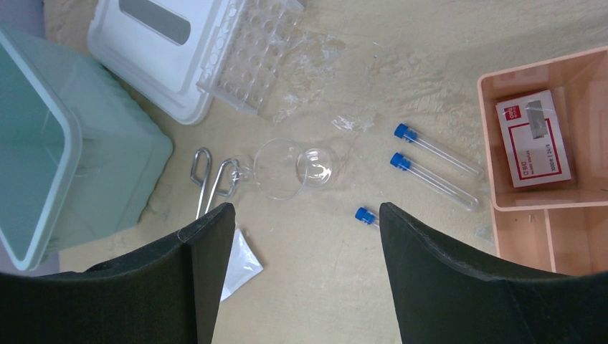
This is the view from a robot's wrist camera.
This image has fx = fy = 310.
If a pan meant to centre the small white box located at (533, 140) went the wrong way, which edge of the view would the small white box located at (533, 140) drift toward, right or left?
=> right
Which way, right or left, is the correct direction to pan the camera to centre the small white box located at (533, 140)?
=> right
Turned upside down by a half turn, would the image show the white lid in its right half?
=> yes
